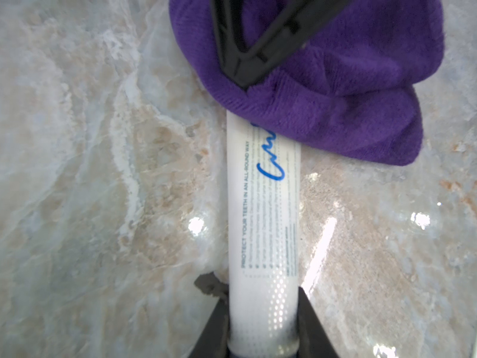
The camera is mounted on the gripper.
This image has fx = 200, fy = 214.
**If a spotlight crossed the photo starting at the left edge, would it light the purple cloth seen at <337, 93> before or after lighting the centre?
A: before
B: after**
B

**Would the purple cloth seen at <337, 93> appear on the left or right if this photo were shown unmirrored?
A: right
B: left**
A

